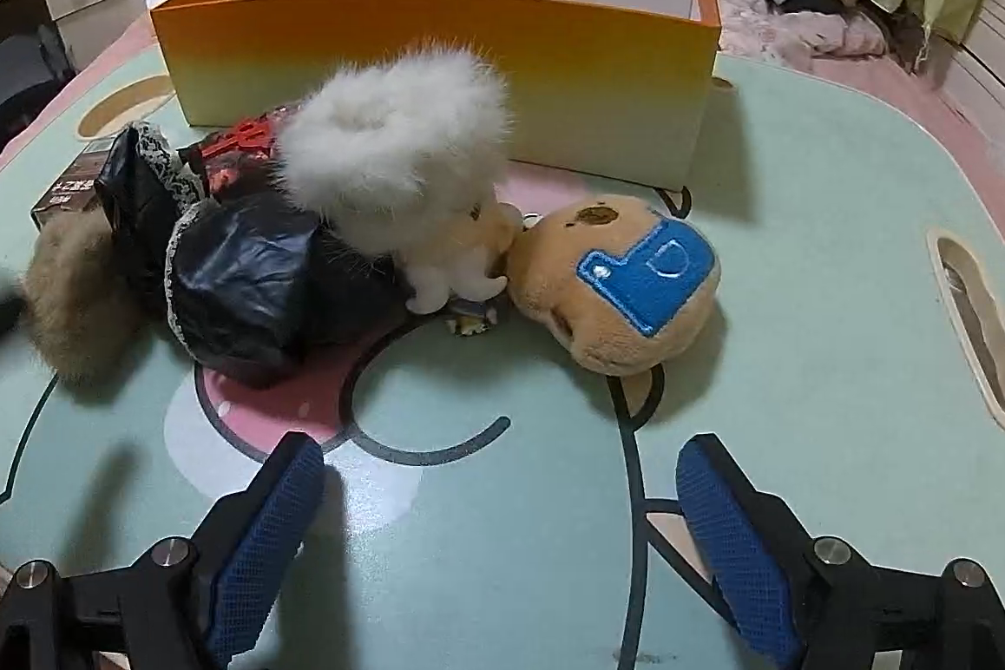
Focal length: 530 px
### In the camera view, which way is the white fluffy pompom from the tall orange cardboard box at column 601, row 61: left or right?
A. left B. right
A. left

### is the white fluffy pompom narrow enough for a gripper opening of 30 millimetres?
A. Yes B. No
B. No

